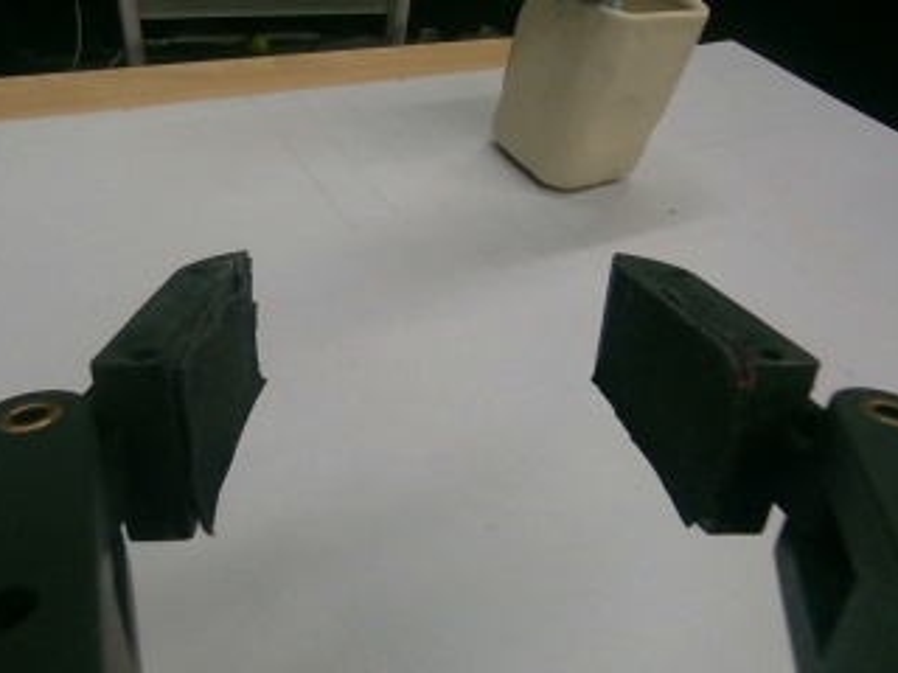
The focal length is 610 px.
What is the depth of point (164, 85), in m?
0.445
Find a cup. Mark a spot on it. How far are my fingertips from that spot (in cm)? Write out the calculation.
Where the fingertips would meet: at (426, 310), depth ≈ 10.8 cm
Cup: at (596, 91), depth ≈ 32.9 cm
Forward = object depth - fingertip depth = 32.9 - 10.8 = 22.1 cm
Right of the fingertips ≈ 10.2 cm
Down from the fingertips ≈ -12.9 cm
Total distance = √(forward² + right² + down²) = √(22.1² + 10.2² + (-12.9)²) = 27.5 cm
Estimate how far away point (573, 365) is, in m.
0.282
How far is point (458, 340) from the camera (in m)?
0.282
